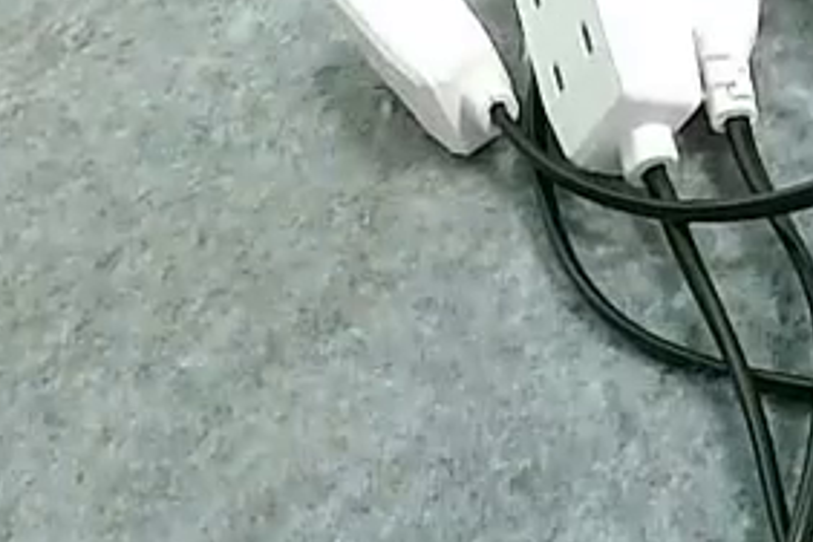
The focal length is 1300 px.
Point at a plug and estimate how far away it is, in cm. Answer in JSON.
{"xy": [425, 41], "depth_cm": 25.9}
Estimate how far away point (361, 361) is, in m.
0.26
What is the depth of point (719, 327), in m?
0.22
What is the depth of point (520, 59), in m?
0.27
